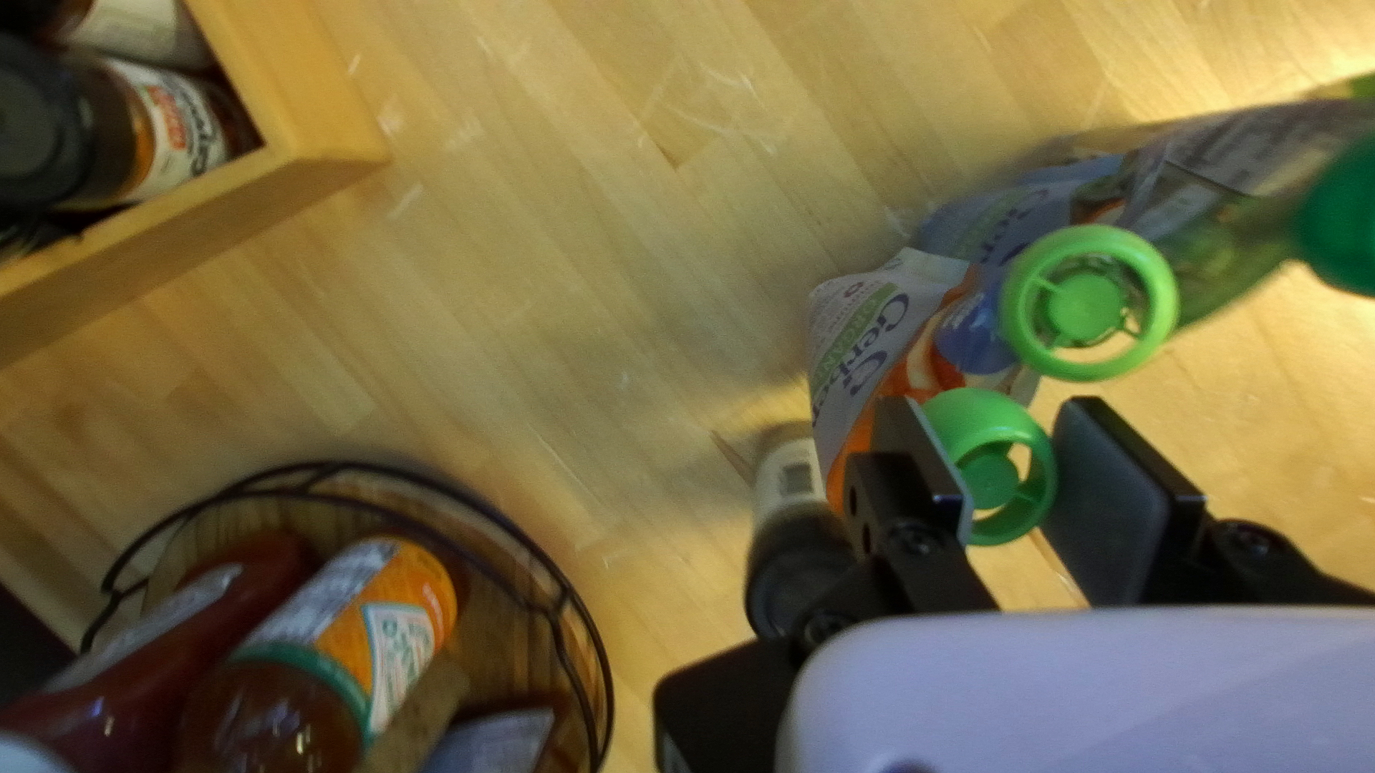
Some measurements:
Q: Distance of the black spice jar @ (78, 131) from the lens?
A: 19.3 cm
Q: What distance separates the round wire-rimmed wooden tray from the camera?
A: 33.5 cm
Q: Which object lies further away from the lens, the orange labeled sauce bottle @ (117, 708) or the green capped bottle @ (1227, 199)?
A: The orange labeled sauce bottle
